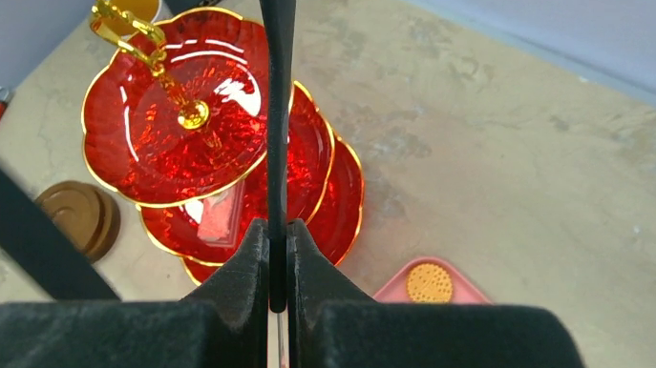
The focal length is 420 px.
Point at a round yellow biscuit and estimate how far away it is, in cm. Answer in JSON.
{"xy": [429, 283], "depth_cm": 43.1}
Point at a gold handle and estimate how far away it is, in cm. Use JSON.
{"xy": [105, 10], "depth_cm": 20.9}
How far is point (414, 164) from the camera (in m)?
0.49
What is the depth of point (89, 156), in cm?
28.7
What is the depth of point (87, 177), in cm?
58.2
